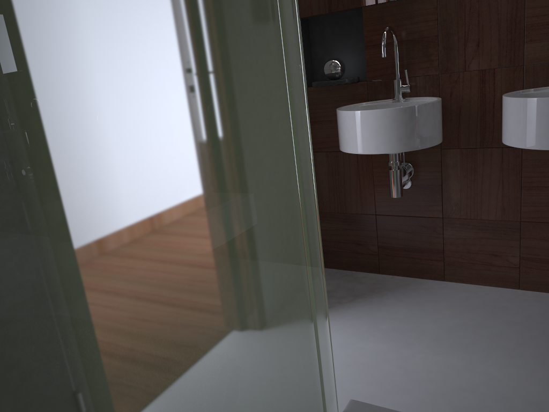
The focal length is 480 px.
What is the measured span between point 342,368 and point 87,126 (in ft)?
4.99

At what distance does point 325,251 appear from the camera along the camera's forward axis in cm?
254

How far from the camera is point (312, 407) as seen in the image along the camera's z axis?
0.77 meters

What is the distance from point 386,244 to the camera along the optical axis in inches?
92.4

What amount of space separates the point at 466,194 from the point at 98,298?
196 cm

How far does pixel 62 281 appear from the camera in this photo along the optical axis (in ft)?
1.21

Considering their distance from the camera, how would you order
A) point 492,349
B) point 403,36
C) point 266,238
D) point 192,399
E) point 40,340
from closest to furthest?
point 40,340
point 192,399
point 266,238
point 492,349
point 403,36

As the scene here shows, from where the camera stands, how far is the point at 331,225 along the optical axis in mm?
2468

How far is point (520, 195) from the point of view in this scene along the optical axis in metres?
1.98

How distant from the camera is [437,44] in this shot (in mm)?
1965

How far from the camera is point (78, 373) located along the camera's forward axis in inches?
15.2

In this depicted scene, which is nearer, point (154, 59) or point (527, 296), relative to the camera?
point (154, 59)

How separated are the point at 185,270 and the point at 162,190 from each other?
9 centimetres

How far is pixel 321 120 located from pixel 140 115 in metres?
1.95

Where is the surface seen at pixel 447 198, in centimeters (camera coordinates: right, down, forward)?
(78, -3, 213)

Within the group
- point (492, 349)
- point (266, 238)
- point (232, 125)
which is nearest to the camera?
point (232, 125)

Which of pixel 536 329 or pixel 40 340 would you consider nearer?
pixel 40 340

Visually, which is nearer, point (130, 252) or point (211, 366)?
point (130, 252)

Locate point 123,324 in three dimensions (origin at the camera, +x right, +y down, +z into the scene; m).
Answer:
(-0.13, 0.11, 0.42)

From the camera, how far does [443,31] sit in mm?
1942

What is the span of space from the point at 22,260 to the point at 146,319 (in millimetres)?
140

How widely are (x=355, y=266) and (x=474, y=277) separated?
1.90ft

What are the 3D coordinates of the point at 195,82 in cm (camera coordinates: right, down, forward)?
(-8, -13, 50)
